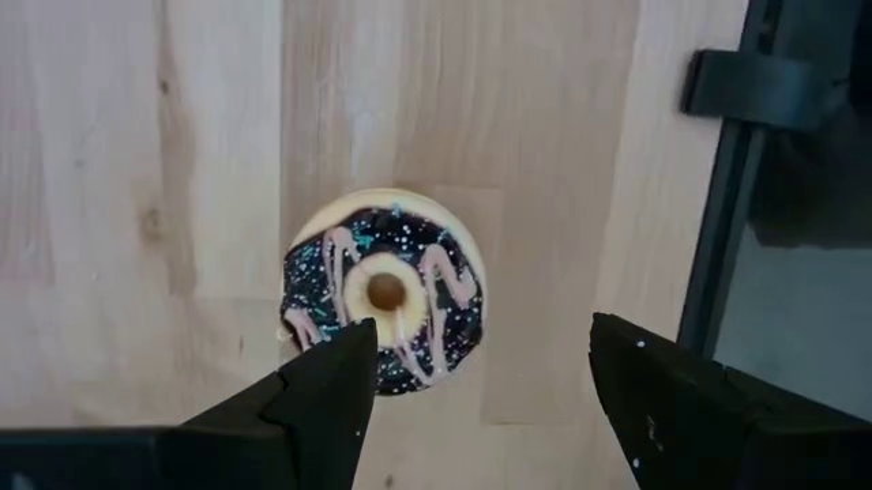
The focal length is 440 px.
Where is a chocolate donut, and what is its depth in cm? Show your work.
Pixel: (383, 259)
Opposite edges: (298, 237), (480, 338)
Size in the image = √((480 − 298)² + (338 − 237)²) = 208 px
Physical size ≈ 8.1 cm
Depth = focal length × physical size / size in the image = 440 × 8.1 / 208 = 17.1 cm
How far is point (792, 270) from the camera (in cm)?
21.1
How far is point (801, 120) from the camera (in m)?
0.188
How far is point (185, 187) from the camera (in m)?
0.183
